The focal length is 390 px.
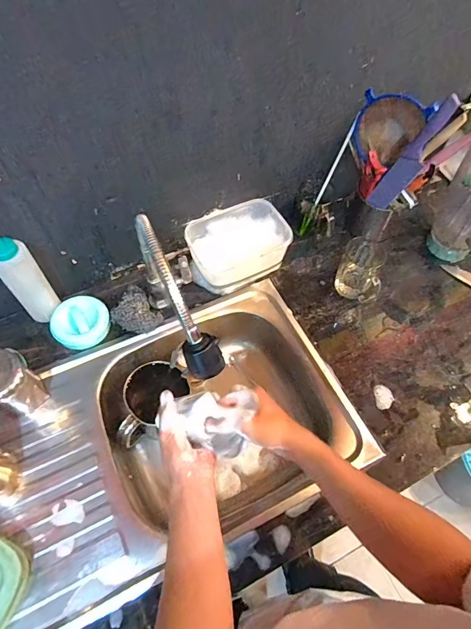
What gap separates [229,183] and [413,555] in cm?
65.7

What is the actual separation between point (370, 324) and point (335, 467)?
38.0 cm

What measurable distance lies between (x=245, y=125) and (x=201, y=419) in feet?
1.628

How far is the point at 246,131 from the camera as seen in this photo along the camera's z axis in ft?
2.246

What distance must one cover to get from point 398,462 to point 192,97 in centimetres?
66.0

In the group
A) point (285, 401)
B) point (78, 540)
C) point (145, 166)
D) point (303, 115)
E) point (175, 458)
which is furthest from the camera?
point (285, 401)

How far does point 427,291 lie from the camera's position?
0.824m

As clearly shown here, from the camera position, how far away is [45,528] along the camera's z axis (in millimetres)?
565

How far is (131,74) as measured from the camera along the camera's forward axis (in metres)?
0.524

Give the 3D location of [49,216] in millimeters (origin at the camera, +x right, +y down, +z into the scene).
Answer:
(-305, -161, 640)

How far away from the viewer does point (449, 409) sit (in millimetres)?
684

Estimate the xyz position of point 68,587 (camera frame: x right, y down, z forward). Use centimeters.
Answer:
(-23.7, 38.7, 54.4)

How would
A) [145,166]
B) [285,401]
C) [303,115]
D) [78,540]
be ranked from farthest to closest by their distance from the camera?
[285,401] > [303,115] > [145,166] > [78,540]

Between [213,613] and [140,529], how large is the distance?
0.228m

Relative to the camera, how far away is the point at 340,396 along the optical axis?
0.689 m

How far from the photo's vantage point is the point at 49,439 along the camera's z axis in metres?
0.693

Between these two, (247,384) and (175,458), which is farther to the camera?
(247,384)

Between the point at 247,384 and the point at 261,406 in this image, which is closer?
the point at 261,406

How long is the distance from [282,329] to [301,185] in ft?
1.043

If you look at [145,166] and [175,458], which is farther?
[145,166]

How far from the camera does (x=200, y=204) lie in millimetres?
772

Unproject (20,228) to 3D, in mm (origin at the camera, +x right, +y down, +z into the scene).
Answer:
(-350, -139, 637)

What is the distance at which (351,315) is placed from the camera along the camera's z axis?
78.3 cm
